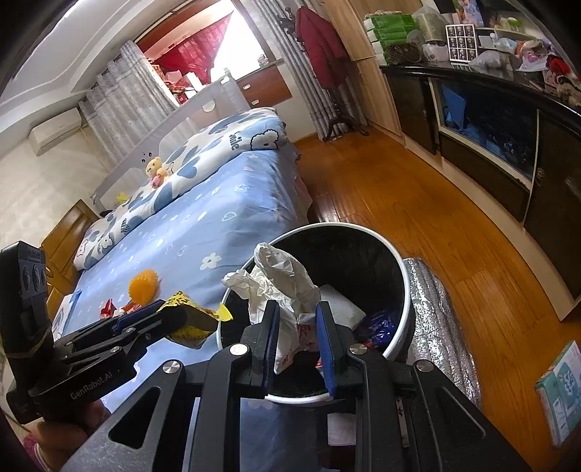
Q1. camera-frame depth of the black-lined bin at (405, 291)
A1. ~0.156 metres

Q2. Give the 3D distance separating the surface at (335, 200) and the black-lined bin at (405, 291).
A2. ~1.163 metres

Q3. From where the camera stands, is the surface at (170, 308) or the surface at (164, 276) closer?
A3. The surface at (170, 308)

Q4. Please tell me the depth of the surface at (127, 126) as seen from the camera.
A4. ~1.702 metres

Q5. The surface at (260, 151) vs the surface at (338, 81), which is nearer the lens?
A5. The surface at (260, 151)

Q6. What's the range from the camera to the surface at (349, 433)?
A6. ~0.260 metres

